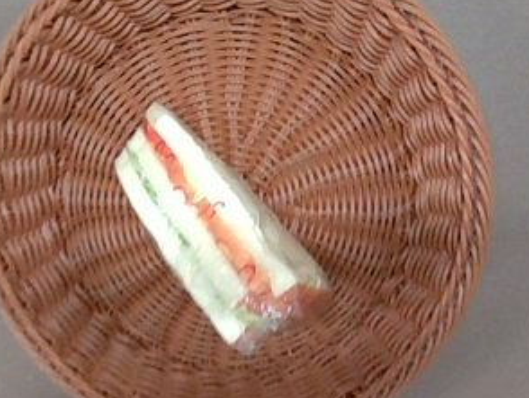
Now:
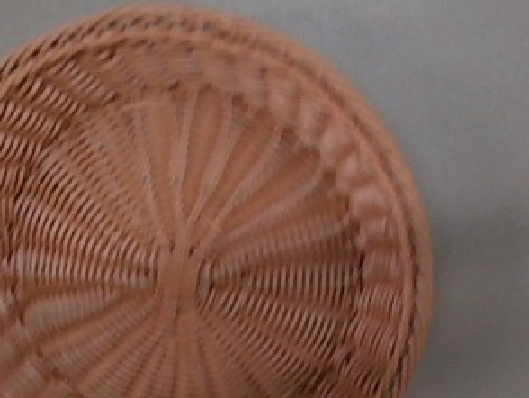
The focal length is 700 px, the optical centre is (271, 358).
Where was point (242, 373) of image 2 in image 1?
hidden
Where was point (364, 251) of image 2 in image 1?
[418, 180]
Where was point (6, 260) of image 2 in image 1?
[52, 186]
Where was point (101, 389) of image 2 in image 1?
[145, 321]
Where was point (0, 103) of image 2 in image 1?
[59, 17]
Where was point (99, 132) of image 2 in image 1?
[153, 54]
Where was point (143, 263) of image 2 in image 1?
hidden
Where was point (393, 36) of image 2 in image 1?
out of view
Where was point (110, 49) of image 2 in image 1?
out of view
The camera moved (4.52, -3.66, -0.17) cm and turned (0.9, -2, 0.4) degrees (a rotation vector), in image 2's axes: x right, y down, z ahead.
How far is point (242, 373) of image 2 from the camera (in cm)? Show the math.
In image 1: hidden, so can't triangulate
Depth ≈ 44.9 cm
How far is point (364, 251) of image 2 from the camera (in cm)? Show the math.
In image 1: (418, 180)
Lens distortion: small
With the camera's turn undone = (418, 180) rotated by (-0.9, 2, -0.4) degrees = (442, 189)
Disparity in x = 442 − 364 = 78 px
Pixels from centre = 442 − 271 = 171 px
Depth = (focal length × move right − pixels from centre × move ahead) / disparity = (700 × 4.52 − 171 × (-0.17)) / 78 = (3164 − (-29.07)) / 78 = 3193.07 / 78 = 40.9 cm
